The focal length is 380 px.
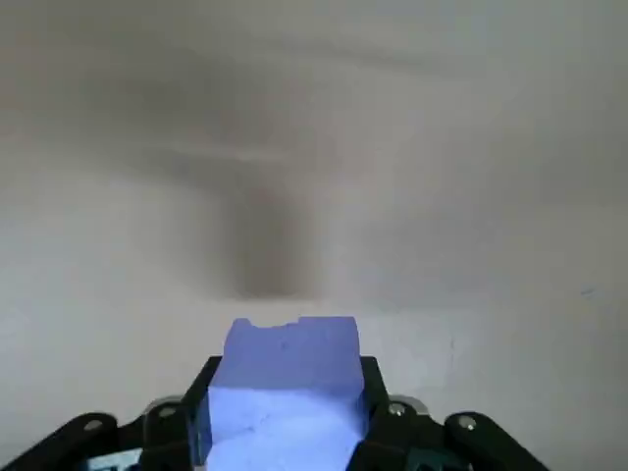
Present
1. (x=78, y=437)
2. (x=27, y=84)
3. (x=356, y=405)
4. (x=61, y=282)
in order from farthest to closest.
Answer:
(x=61, y=282), (x=27, y=84), (x=356, y=405), (x=78, y=437)

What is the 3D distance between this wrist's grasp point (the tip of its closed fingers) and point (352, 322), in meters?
0.031

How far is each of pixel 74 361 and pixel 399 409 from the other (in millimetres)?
249

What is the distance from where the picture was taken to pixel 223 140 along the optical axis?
0.243 metres

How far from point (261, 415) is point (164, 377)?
177 millimetres

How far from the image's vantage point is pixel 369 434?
9.7cm

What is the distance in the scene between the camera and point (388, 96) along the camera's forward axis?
0.800 ft

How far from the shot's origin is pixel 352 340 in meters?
0.149

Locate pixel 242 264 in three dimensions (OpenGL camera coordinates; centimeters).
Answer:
(-4.9, -1.8, -25.7)

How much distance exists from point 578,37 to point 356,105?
15.0 cm

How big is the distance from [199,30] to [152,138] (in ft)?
0.237

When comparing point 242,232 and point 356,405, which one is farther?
point 242,232

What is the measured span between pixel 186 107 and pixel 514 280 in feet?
0.828

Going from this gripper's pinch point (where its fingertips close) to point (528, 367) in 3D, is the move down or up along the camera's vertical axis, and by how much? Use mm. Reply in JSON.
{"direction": "down", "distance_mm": 43}

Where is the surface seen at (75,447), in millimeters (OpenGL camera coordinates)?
(-57, -50, -90)

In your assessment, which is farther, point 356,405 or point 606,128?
point 606,128

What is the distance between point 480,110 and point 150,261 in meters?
0.240

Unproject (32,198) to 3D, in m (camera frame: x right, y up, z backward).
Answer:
(-0.181, 0.025, -0.242)

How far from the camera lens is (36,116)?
0.233m

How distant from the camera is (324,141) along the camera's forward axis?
0.246m

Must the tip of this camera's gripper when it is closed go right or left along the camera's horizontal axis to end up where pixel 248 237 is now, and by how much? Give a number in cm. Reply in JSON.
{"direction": "left", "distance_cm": 3.6}

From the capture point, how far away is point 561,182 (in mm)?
260

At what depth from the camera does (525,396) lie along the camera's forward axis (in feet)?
0.943

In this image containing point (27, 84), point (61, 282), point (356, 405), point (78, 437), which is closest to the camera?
point (78, 437)

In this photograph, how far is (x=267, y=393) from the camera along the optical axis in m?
0.121

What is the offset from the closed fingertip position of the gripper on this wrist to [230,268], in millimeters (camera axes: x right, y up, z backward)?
(-49, 34, -101)
